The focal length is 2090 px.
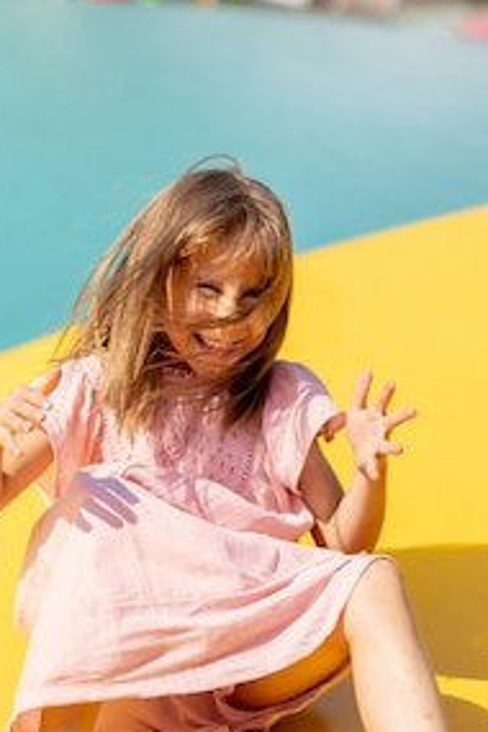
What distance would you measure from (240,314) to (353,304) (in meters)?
0.85

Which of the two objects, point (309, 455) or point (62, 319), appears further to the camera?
point (62, 319)

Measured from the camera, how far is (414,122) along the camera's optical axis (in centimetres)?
403

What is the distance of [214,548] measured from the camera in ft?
5.74

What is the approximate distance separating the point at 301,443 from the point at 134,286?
20 cm

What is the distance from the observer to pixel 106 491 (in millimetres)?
1766

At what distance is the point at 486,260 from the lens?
110 inches

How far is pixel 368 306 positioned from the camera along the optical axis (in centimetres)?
263

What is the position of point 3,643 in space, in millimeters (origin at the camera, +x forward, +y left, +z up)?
(1971, 224, -258)

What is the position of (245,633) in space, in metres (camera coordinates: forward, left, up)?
(1.73, 0.00, -0.22)

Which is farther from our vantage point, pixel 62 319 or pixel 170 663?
pixel 62 319

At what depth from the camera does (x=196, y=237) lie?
5.84 feet

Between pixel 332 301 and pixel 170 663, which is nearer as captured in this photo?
pixel 170 663

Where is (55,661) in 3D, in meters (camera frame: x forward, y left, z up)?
(1.70, 0.15, -0.24)

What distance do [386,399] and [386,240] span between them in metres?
1.20

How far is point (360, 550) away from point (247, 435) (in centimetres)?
14

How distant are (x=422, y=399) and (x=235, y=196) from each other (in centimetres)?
66

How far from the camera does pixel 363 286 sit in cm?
270

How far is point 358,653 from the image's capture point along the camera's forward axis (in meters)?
1.70

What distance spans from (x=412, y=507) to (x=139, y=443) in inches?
17.2

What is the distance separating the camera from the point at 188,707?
181cm
